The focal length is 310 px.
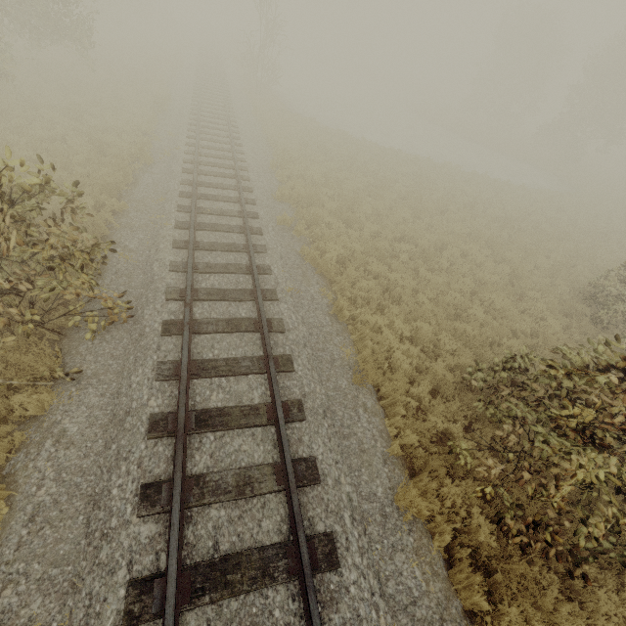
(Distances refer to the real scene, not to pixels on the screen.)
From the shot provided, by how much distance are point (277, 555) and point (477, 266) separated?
11450 millimetres

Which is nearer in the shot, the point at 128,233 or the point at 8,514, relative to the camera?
the point at 8,514

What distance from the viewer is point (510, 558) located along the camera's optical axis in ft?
16.5

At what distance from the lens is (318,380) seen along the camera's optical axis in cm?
629

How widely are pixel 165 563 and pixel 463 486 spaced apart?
492 centimetres

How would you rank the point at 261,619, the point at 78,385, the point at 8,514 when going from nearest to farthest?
the point at 261,619 → the point at 8,514 → the point at 78,385

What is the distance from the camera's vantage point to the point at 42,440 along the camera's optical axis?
15.0ft

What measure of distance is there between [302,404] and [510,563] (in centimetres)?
400

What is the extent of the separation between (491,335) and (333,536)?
733 cm

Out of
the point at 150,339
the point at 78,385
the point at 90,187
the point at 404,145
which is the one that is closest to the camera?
the point at 78,385

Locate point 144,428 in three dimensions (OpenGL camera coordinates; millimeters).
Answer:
(-2596, -1784, -4816)

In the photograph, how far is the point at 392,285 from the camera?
10.1 m

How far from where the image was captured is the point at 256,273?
7824mm

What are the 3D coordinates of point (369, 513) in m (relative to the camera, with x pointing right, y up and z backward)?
(0.86, -3.06, -4.79)

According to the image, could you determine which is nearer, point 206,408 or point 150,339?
point 206,408

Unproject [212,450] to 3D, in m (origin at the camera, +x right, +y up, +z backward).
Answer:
(-1.54, -2.11, -4.81)

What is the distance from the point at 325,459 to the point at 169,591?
8.26 ft

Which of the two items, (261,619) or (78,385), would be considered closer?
(261,619)

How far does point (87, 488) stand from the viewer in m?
4.25

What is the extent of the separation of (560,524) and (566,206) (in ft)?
80.9

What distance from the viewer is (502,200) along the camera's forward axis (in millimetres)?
18344
